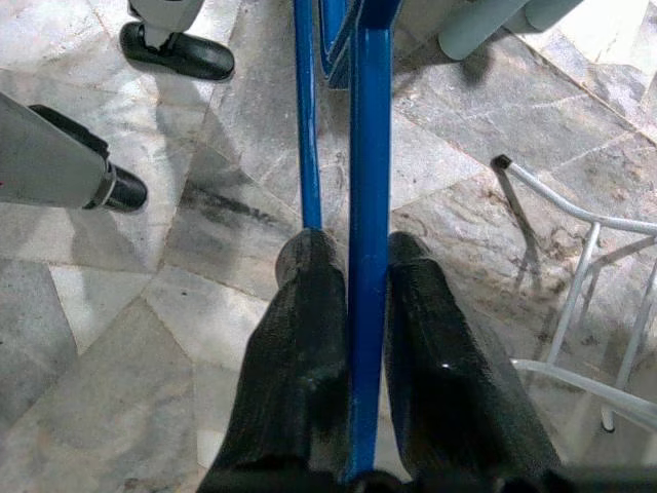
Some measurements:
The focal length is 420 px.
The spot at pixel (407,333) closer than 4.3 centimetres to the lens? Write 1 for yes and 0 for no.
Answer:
0
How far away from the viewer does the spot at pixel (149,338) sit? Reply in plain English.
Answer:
The depth is 76.2 centimetres.
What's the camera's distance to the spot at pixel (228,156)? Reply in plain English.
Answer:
Roughly 76.9 centimetres.
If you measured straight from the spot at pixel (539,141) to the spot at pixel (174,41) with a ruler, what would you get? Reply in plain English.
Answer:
Close to 79.7 centimetres.
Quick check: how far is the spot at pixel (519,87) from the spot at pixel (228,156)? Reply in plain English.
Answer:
Best guess: 66.5 centimetres.
